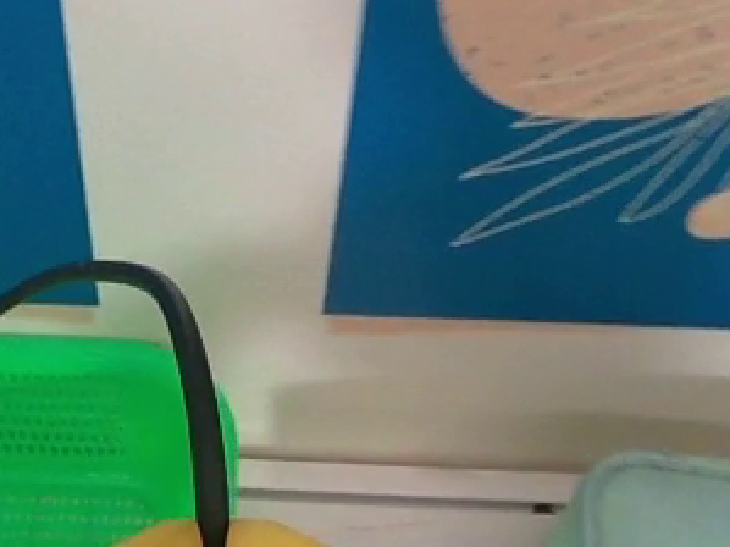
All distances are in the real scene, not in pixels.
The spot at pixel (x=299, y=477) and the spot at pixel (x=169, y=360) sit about 13 centimeters from each other.
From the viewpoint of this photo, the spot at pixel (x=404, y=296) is 53 centimeters away.
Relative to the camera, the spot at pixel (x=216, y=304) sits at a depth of 52 centimeters.
